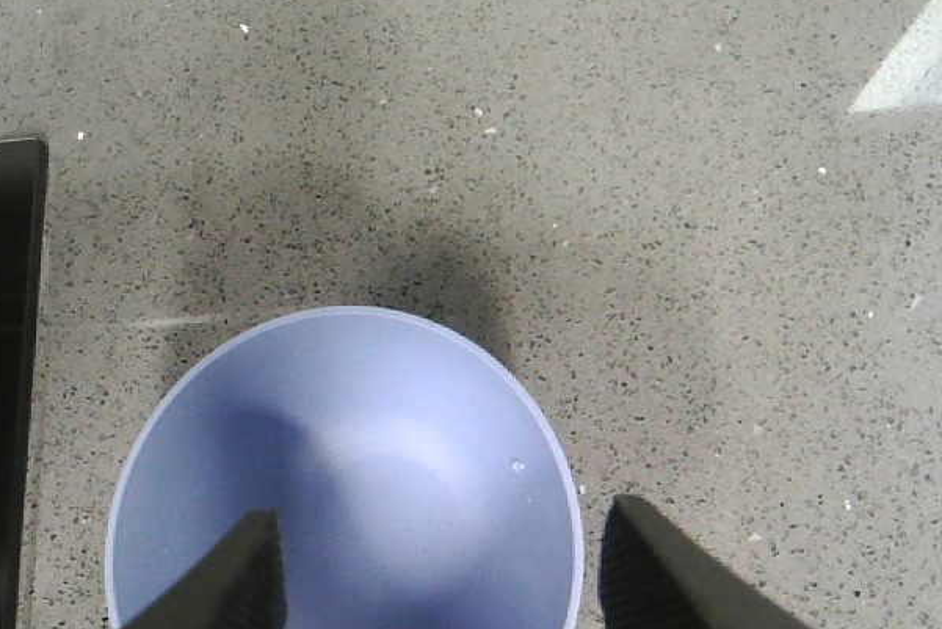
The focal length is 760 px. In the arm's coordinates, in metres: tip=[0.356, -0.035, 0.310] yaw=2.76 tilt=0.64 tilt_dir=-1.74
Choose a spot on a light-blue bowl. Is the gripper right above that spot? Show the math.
Light-blue bowl: pixel (411, 466)
Spot straight below the gripper: (516, 559)
Offset right in the image: about -0.041 m
Offset up in the image: about 0.035 m
Image right, in the arm's axes = (cos(yaw), sin(yaw)) = (cos(2.76), sin(2.76)) = (-0.928, 0.372)
Image up, in the arm's axes = (-sin(yaw), cos(yaw)) = (-0.372, -0.928)
Move = offset right * image right + offset up * image up = -0.041 * (-0.928, 0.372) + 0.035 * (-0.372, -0.928) = (0.025, -0.048) m
Target = tip + move = (0.356, -0.035) + (0.025, -0.048) = (0.381, -0.083) m
Distance to move = sqrt(0.025^2 + (-0.048)^2) = 0.054 m
Lined up (within 0.02 m)? 0.054 >= 0.02, so no
